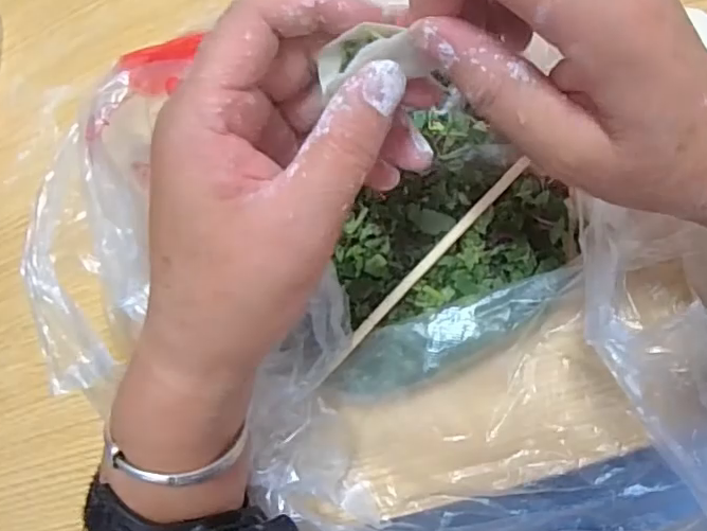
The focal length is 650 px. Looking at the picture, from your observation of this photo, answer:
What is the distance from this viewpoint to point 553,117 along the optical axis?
17.6cm

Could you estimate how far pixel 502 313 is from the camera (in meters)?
0.264

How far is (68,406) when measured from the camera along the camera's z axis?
1.101 feet

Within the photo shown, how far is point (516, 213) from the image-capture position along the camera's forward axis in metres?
0.278

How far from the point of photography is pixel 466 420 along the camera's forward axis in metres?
0.273

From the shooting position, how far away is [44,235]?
25.1 centimetres

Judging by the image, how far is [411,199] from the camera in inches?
11.12

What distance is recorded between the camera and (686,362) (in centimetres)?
21.5
